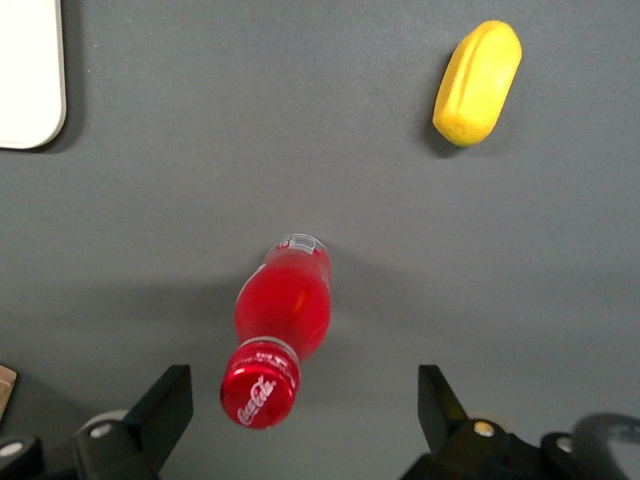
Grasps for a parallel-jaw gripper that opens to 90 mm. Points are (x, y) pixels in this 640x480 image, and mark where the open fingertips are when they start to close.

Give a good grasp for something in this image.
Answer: [[458, 24], [495, 135]]

